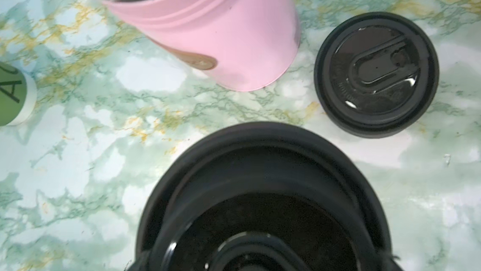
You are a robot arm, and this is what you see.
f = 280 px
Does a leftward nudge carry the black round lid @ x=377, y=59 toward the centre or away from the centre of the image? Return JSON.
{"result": "toward the centre"}
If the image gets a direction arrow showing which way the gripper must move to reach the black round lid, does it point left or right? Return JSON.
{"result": "right"}
